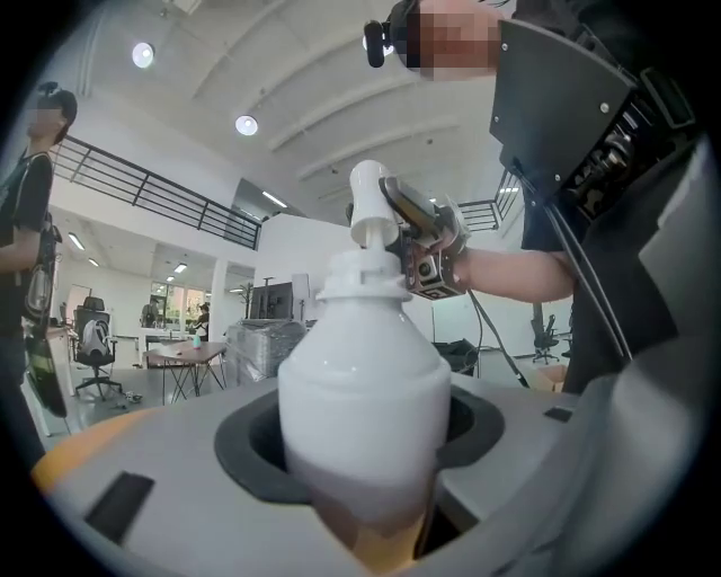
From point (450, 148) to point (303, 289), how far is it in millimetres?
7746

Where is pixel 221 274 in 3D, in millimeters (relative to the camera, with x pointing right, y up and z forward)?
(-4220, 304, 4333)

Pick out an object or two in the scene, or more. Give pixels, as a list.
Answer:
- bottle (363, 393)

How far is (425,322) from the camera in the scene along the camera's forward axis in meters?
2.863

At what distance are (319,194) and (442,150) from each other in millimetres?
6378

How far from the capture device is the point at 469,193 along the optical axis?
6935 mm

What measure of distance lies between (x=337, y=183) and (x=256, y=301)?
692.1 cm

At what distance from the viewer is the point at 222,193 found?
4.428m

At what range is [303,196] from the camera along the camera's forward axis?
25.435 feet

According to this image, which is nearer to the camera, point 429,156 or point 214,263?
point 214,263

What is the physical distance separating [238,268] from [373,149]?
7015mm

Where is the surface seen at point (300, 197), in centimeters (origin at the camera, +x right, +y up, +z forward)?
(-292.9, 425.5, 755.5)

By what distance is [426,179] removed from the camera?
731.3 centimetres

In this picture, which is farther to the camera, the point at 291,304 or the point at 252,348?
the point at 291,304

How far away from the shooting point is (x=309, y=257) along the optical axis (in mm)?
4244

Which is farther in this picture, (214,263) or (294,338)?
(214,263)

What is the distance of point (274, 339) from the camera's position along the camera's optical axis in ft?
5.043

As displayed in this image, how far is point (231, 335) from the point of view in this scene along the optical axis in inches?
62.65
